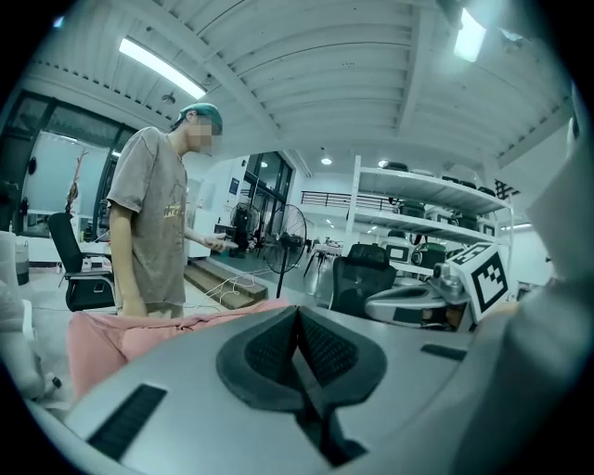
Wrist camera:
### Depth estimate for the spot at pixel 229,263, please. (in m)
Close to 2.887 meters.

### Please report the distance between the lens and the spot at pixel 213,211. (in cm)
Approximately 335.2 centimeters.

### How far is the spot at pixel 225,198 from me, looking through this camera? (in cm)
Estimated at 367.0 centimeters.

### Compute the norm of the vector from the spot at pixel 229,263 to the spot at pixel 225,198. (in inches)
It's about 77.4 inches.

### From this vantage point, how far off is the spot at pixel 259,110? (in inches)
The spot at pixel 259,110 sits about 64.3 inches away.

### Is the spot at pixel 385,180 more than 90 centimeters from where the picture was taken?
yes

